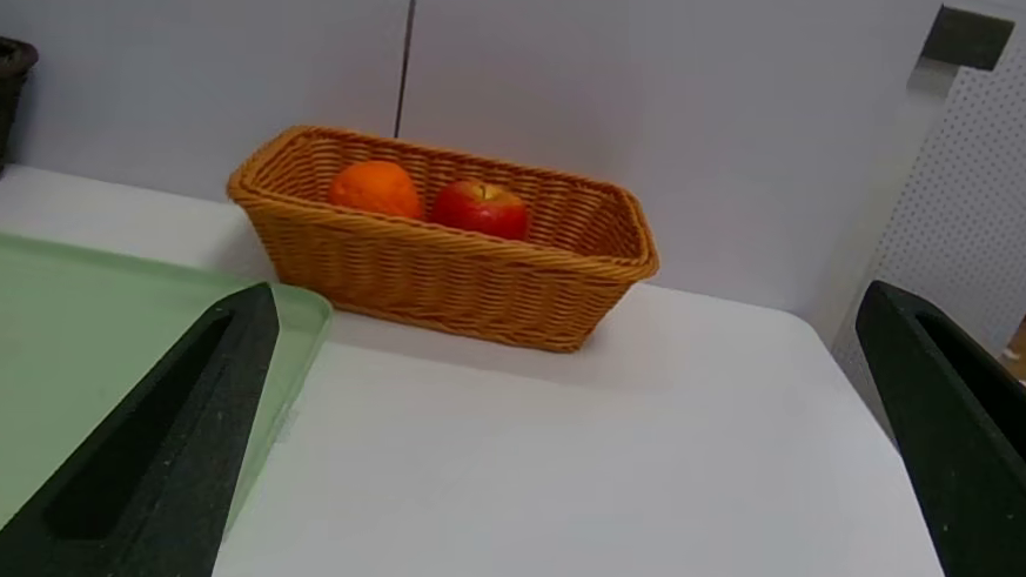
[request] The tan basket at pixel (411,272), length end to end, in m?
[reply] Approximately 0.263 m
